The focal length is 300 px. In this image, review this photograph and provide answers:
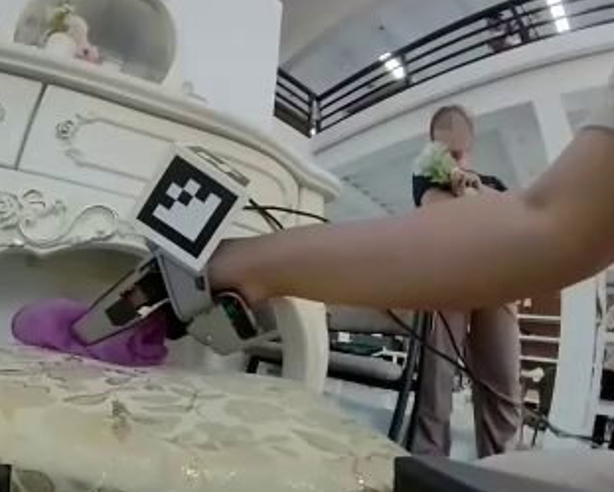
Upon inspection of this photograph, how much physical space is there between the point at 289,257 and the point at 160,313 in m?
0.120

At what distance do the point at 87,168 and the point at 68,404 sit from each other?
292 mm

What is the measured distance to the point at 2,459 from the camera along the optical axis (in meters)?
0.047

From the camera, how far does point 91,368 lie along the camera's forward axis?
15.6cm

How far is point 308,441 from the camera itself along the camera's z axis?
4.39 inches

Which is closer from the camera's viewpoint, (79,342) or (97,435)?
(97,435)

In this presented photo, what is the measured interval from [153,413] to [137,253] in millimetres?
273

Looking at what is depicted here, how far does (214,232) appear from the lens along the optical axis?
0.195 meters

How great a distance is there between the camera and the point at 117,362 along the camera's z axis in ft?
0.673

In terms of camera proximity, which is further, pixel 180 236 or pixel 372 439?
pixel 180 236

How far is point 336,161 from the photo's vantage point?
11.464 ft

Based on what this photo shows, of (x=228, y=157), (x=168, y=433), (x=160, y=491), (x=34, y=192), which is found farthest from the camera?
(x=228, y=157)

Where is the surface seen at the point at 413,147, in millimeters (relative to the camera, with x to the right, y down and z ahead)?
(1030, -952, 3002)

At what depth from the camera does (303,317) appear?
346 mm

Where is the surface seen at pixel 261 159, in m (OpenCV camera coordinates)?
(-0.062, -0.127, 0.442)

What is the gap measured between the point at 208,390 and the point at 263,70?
1276mm

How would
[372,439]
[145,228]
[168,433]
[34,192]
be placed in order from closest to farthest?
[168,433], [372,439], [145,228], [34,192]

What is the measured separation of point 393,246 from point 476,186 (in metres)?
1.026

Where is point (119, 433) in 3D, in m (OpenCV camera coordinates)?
(-0.065, 0.067, 0.078)

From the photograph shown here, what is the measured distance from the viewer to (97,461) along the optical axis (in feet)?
0.200

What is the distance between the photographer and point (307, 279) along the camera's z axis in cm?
23.2

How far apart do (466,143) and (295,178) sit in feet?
3.416

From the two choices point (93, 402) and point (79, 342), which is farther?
point (79, 342)
